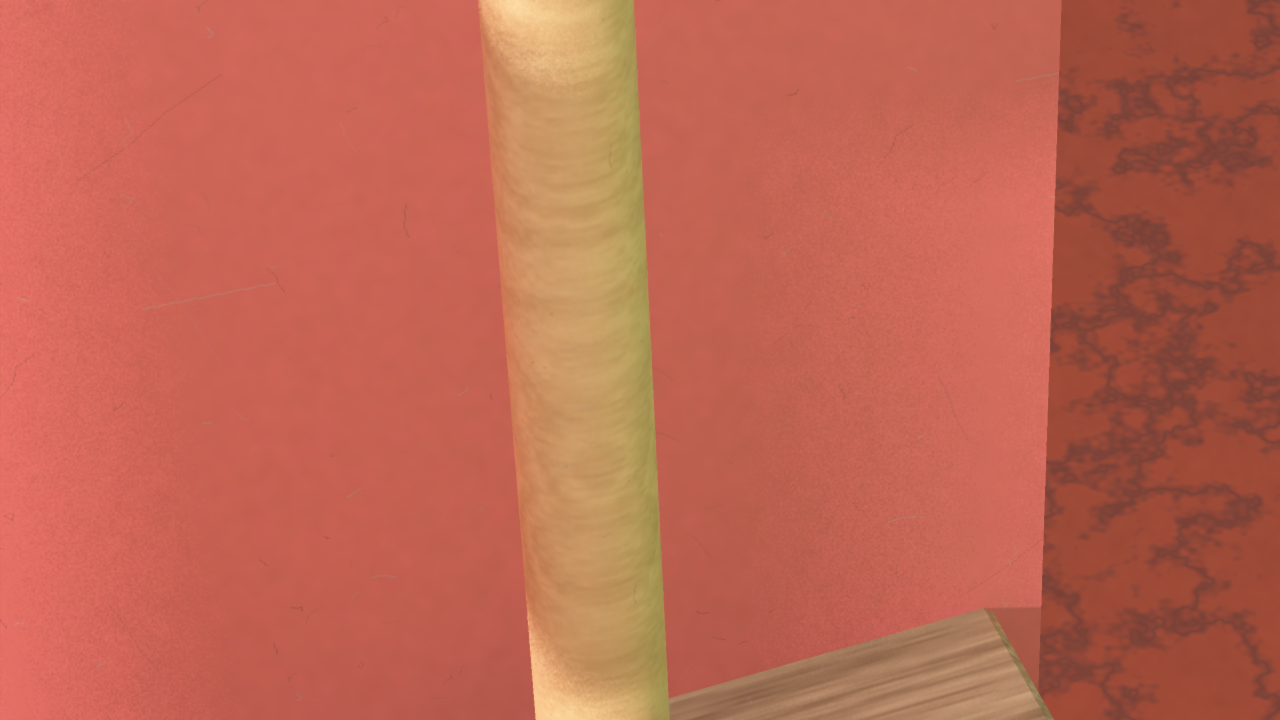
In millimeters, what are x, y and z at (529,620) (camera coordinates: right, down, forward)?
(-16, 38, 663)

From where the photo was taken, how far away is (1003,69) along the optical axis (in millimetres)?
774

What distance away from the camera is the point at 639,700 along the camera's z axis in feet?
2.188

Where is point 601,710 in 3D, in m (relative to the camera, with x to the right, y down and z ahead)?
(-0.006, 0.051, 0.665)

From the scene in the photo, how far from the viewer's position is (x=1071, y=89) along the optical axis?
89.86 inches

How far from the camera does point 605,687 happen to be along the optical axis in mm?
662

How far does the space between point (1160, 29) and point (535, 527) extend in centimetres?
170.5

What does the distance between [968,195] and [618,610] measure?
16.5 centimetres

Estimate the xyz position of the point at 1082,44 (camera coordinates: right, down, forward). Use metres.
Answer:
(0.225, -0.160, 2.308)

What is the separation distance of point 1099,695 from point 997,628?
113.6cm

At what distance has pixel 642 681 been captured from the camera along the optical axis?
0.665 meters

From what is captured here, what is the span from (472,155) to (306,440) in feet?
0.208

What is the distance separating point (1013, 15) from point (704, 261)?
0.222ft

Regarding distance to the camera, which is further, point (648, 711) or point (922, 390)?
point (922, 390)

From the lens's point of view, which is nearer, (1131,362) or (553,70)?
(553,70)

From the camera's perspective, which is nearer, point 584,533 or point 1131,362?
point 584,533

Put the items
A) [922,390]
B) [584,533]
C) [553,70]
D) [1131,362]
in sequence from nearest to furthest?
[553,70] → [584,533] → [922,390] → [1131,362]

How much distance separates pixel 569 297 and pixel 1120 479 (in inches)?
58.77

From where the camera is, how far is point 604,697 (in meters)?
0.663

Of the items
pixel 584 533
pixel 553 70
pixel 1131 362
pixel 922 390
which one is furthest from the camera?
pixel 1131 362

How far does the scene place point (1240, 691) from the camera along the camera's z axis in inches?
78.15

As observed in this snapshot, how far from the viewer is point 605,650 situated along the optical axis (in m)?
0.657

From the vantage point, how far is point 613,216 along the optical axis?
0.601 meters
